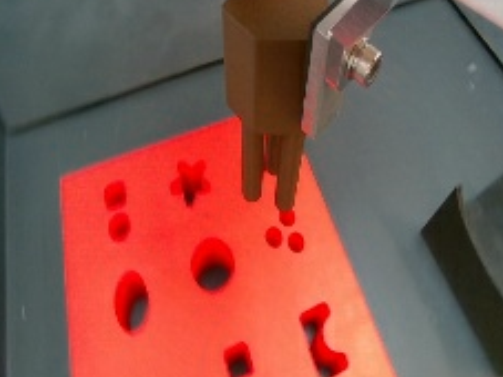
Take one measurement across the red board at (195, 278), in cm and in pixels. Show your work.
Actual size ≈ 23.5 cm
Opposite edges: (68, 285), (351, 270)
Apparent size = √((351 − 68)² + (285 − 270)²) = 283 px
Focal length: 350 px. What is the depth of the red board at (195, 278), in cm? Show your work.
Depth = focal length × actual size ÷ apparent size = 350 × 23.5 ÷ 283 = 29.1 cm
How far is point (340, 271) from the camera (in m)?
0.297
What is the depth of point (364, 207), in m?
0.380
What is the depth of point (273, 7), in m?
0.129
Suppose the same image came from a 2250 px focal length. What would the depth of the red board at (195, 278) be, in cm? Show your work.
Depth = focal length × actual size ÷ apparent size = 2250 × 23.5 ÷ 283 = 186.8 cm
